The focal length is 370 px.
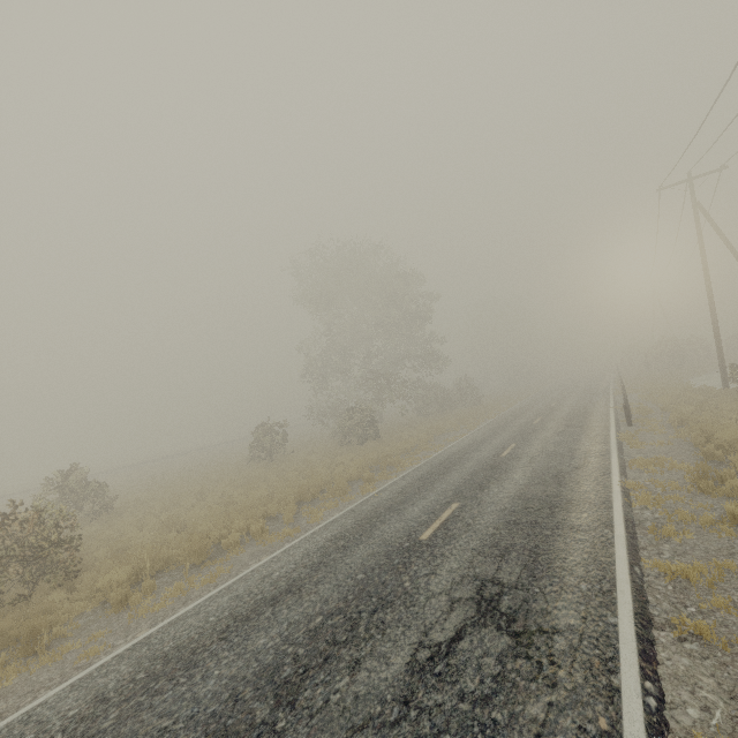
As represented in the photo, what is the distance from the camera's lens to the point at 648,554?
20.8ft

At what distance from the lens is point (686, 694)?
3.74m

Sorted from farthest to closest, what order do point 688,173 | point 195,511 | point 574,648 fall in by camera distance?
point 688,173, point 195,511, point 574,648

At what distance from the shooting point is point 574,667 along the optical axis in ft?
13.6

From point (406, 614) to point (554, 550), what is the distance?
3.03 m

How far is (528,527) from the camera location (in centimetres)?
775

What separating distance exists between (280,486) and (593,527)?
13199mm

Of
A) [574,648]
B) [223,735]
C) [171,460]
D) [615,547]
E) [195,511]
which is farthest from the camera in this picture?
[171,460]

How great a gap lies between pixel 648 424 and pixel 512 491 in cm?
1014

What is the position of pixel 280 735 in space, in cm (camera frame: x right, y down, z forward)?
(-93, 384, 388)

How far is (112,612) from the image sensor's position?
314 inches

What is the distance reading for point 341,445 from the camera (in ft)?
86.4

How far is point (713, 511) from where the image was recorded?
24.5ft

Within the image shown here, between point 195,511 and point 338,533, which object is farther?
point 195,511

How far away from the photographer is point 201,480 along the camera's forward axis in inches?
878

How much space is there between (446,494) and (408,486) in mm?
2120

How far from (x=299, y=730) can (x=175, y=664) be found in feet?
8.73

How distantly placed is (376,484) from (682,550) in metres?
9.93

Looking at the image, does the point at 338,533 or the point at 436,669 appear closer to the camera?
the point at 436,669

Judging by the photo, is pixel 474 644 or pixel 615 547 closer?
pixel 474 644

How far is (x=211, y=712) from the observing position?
4.36m
